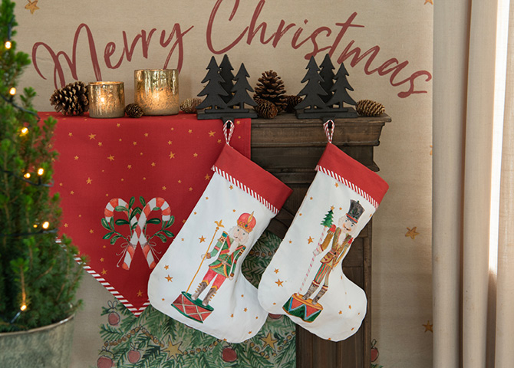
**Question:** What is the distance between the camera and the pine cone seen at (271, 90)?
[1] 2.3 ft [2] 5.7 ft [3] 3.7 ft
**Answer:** [2] 5.7 ft

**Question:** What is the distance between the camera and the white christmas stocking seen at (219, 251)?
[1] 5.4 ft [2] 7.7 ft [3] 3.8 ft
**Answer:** [1] 5.4 ft

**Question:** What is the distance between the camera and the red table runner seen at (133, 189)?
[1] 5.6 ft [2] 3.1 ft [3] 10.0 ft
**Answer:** [1] 5.6 ft

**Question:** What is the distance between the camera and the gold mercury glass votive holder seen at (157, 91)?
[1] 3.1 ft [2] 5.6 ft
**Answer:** [2] 5.6 ft

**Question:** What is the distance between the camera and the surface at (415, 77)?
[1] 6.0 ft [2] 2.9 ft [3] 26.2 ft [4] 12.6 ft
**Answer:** [1] 6.0 ft

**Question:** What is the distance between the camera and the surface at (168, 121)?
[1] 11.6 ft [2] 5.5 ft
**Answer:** [2] 5.5 ft

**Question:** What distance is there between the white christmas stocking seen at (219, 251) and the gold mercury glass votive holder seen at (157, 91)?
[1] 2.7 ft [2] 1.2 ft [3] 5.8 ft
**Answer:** [2] 1.2 ft

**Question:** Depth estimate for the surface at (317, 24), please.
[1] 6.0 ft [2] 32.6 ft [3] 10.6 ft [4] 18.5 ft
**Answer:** [1] 6.0 ft

